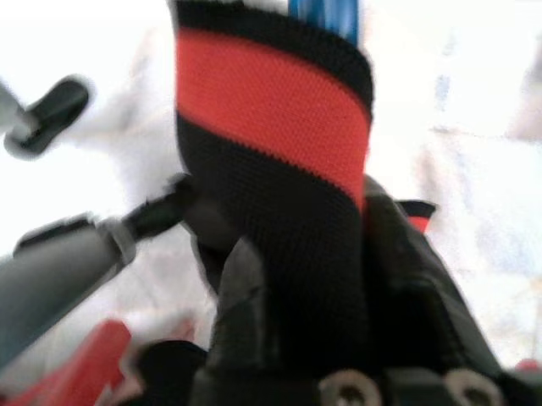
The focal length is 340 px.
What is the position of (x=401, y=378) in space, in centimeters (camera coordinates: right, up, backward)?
(2.4, -3.3, -6.2)

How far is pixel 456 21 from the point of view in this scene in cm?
79.9

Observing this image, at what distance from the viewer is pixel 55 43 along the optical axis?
26.82 inches

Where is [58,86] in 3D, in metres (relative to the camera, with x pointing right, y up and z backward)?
(-0.397, 0.212, -0.640)

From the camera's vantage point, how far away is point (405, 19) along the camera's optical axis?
785 millimetres

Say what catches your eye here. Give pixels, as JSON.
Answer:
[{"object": "red collar band", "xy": [271, 110]}]

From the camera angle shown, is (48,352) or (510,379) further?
(48,352)

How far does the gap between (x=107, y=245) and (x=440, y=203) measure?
0.737m

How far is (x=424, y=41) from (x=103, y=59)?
0.711 metres

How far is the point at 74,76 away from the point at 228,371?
75.7 cm

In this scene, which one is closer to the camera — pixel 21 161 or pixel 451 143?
pixel 21 161

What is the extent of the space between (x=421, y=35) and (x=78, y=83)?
0.748m

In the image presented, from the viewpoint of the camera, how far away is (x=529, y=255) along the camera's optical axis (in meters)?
0.846

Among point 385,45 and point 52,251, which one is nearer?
point 52,251

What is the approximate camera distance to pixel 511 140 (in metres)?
0.828

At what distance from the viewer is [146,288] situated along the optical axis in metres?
0.722

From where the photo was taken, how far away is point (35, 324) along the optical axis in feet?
0.901

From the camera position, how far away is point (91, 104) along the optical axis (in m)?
0.689
